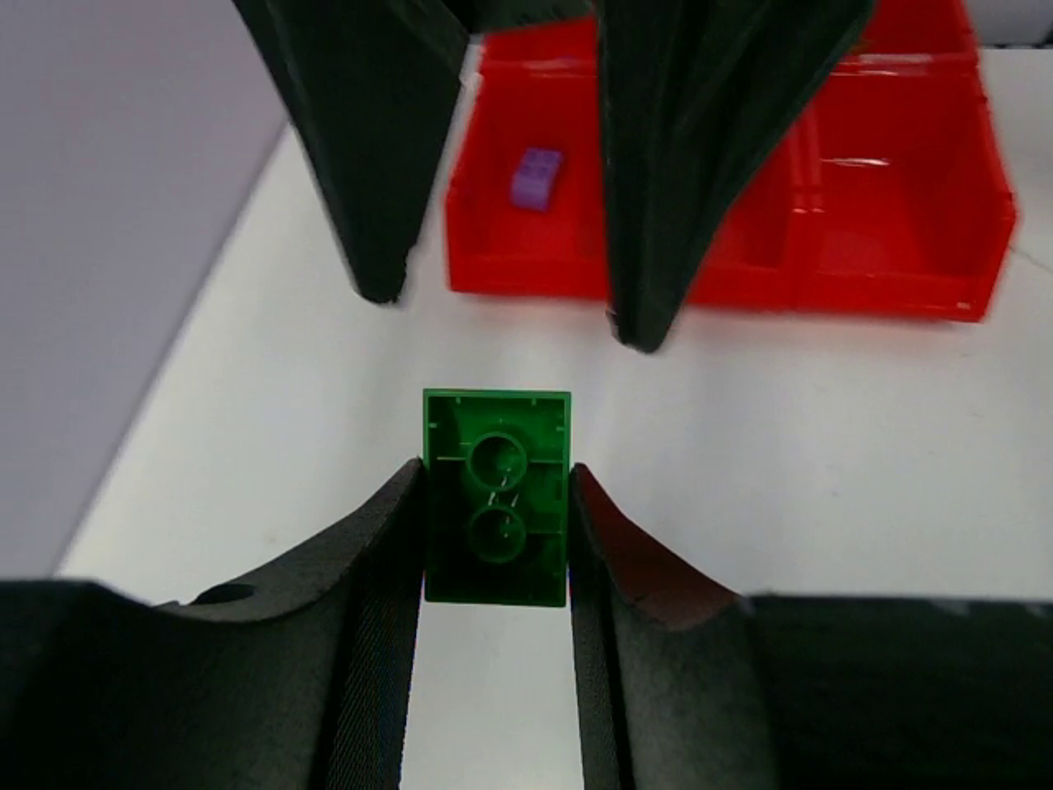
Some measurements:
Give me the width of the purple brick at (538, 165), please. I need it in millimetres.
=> 34 millimetres
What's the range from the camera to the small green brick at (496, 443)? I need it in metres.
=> 0.139 metres
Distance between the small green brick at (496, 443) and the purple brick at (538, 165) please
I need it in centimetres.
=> 44.2 centimetres
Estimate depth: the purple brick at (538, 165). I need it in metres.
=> 0.531 metres
